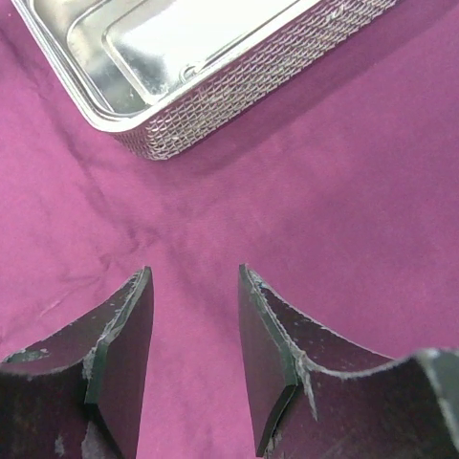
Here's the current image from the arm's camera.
**Say whether the arm needs to shift left or right to align with the purple cloth @ (399, 186).**
right

**Along the approach axis only, how far from the fingertips to the purple cloth @ (399, 186), in millimetres? Number only.**
99

